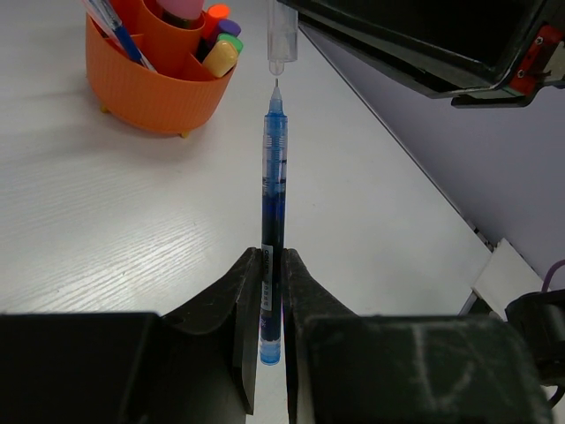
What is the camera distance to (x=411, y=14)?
11.0 centimetres

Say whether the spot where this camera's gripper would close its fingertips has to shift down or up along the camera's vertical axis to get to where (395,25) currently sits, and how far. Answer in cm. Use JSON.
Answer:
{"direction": "up", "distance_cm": 7.8}

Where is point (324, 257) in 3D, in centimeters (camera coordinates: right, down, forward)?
(4.8, 4.9, 42.2)

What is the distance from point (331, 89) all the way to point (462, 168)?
0.948 ft

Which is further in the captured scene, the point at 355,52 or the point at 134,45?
the point at 134,45

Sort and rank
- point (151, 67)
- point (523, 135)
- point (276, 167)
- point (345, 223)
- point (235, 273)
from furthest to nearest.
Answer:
point (523, 135) → point (345, 223) → point (151, 67) → point (276, 167) → point (235, 273)

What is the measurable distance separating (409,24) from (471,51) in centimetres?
2.1

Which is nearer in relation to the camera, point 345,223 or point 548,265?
point 345,223

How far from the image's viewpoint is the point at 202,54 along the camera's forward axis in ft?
1.18

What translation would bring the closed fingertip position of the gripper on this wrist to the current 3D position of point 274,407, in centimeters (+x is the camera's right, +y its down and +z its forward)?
(-0.4, 15.2, 15.4)

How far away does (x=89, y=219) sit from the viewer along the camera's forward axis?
0.31m

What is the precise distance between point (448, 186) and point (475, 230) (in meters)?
0.10

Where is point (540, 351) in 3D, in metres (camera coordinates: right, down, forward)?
(0.253, 0.132, 0.338)

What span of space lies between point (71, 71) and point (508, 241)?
0.74 meters

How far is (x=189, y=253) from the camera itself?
341mm

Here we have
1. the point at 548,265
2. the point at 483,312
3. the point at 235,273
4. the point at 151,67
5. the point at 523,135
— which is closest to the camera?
the point at 235,273

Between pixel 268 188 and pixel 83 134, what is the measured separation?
304 millimetres

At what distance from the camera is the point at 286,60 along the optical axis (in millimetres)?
127

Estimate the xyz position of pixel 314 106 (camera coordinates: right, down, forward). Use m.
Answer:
(0.050, -0.187, 0.586)

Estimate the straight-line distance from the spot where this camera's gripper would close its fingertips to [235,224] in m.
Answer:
0.24

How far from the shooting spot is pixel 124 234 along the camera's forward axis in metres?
0.32

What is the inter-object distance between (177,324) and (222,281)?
3.6cm

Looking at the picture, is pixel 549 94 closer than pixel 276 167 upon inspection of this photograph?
No

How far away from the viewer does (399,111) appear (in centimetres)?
69.3

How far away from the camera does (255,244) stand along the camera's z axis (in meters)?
0.38

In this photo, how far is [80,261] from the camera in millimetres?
290

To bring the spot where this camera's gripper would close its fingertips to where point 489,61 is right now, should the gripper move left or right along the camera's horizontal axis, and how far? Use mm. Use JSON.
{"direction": "right", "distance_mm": 69}
